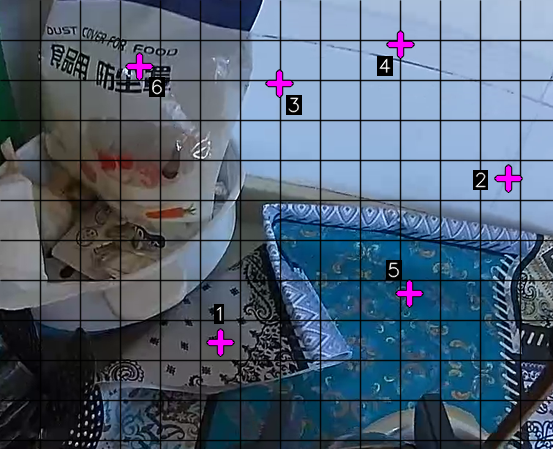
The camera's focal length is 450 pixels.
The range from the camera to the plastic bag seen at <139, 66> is 20.6 cm.
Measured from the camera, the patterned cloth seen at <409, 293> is 35.7 cm away.
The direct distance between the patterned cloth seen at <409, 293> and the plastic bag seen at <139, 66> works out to 27.0 cm.
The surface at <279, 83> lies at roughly 32.4 cm from the camera.
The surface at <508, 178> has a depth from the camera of 32.1 cm.
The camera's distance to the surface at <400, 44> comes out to 28.0 cm.
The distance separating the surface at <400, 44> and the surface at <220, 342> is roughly 23.9 cm.
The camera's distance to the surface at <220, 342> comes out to 30.6 cm.
